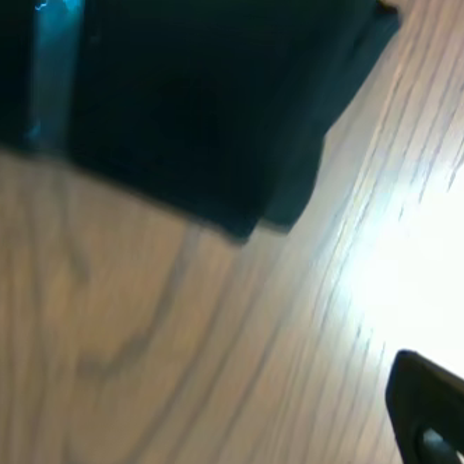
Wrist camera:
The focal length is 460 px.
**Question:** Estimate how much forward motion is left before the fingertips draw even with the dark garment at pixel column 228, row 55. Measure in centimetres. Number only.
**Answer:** 8.8

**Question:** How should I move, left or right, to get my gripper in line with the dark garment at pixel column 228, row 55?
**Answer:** right

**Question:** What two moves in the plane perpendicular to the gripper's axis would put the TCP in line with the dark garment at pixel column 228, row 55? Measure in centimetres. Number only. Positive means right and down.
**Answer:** (1.9, -5.8)

